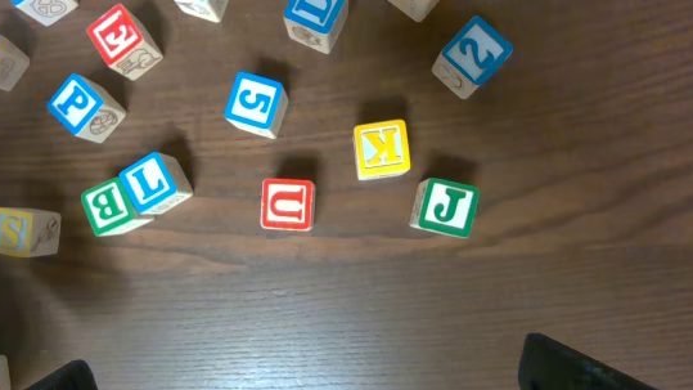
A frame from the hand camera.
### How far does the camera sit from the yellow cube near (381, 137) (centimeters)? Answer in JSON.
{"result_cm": 24.4}

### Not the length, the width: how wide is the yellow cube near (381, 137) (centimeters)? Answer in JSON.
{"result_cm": 3.1}

